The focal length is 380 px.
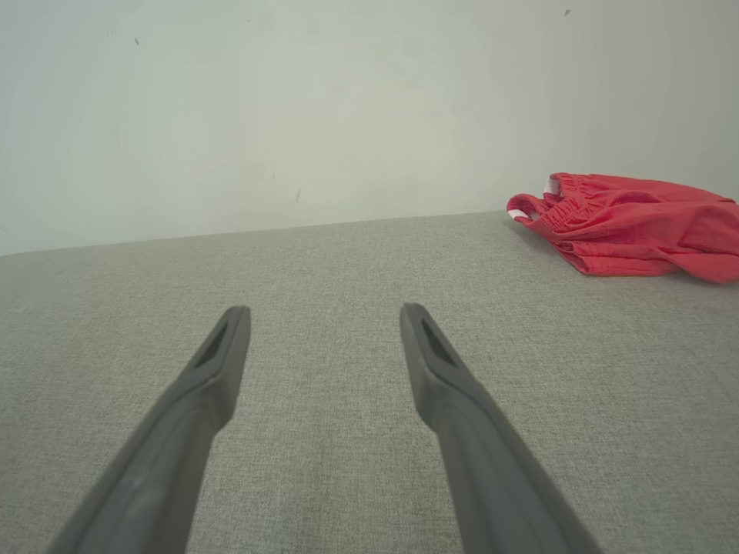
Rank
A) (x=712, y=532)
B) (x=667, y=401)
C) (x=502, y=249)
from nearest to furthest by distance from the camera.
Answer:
(x=712, y=532) → (x=667, y=401) → (x=502, y=249)

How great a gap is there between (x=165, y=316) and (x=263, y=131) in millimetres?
373

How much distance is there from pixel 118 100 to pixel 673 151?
2.719 ft

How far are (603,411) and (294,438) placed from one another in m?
0.165

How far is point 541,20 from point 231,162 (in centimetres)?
46.9

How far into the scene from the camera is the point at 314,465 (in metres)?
0.179

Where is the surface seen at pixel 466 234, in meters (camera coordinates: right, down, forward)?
(0.101, -0.044, 0.397)

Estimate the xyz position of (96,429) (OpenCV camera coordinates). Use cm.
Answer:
(-16.5, 9.2, 20.3)

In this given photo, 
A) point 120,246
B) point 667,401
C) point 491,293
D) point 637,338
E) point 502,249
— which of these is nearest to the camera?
point 667,401

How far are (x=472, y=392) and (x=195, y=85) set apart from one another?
616mm

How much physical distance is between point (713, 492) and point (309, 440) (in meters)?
0.187

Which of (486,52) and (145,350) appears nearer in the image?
(145,350)

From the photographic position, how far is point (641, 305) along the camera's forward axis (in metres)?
0.268

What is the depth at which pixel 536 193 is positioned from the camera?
604mm

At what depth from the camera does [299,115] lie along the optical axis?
1.828 ft

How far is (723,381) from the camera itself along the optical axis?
0.209 m

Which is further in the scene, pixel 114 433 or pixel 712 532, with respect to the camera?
pixel 114 433

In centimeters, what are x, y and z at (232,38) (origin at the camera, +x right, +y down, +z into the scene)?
(-18.8, -32.9, 51.3)

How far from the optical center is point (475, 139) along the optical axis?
571 mm

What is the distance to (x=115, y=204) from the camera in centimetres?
61.3

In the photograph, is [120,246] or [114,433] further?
[120,246]

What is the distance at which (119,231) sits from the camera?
0.634 m

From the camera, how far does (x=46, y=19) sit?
49.6 centimetres
